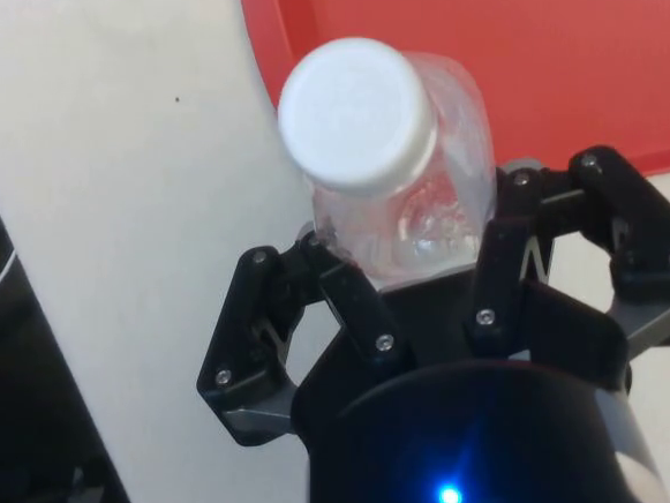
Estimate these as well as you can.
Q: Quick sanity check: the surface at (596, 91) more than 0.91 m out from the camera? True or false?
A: false
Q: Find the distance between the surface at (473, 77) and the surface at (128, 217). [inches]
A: about 10.3 in
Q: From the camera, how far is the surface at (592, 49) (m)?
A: about 0.416 m
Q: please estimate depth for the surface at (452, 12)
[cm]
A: about 42.0 cm
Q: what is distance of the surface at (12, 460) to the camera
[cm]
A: about 173.1 cm
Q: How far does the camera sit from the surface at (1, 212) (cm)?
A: about 53.2 cm
